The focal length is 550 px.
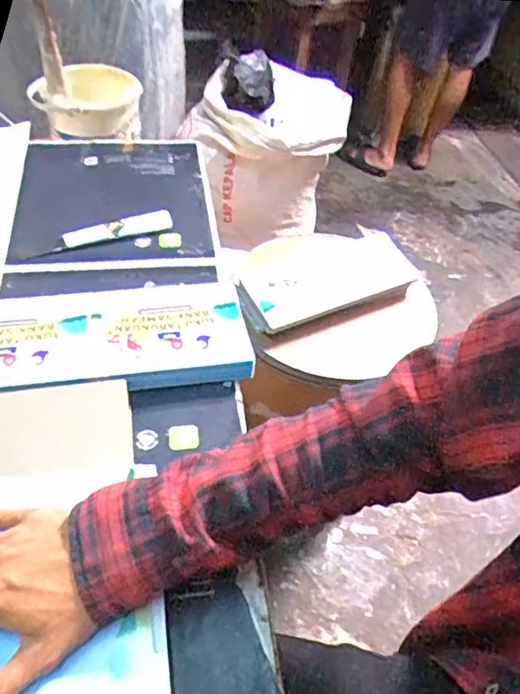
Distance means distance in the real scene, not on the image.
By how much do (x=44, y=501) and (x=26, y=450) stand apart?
48mm

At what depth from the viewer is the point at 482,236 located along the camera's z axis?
7.388ft

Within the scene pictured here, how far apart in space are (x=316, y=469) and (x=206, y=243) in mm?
393

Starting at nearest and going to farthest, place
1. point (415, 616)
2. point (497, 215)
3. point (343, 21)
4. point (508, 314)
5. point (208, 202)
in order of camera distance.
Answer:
point (508, 314)
point (208, 202)
point (415, 616)
point (343, 21)
point (497, 215)

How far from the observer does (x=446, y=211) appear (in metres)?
2.239

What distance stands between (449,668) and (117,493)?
0.295 m

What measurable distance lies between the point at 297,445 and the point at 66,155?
0.615 metres

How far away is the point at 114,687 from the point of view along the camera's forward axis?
344 millimetres

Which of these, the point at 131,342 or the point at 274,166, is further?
the point at 274,166

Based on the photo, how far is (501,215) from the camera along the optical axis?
2.364m

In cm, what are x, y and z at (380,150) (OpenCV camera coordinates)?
(51.0, -82.7, 231.9)

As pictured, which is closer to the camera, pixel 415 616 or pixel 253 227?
pixel 415 616

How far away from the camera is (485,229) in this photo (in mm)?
2281

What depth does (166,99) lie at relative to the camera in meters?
1.364

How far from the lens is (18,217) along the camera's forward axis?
0.679 m

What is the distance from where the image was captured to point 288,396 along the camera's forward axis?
91.6cm

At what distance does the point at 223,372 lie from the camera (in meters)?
0.519

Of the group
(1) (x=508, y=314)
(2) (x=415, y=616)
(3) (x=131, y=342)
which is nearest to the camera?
(1) (x=508, y=314)

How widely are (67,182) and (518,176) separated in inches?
92.75

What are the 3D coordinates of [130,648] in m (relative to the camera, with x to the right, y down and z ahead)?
(-0.084, 0.196, 0.357)

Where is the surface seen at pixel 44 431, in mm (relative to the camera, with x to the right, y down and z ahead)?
(-180, 70, 459)

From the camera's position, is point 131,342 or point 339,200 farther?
point 339,200
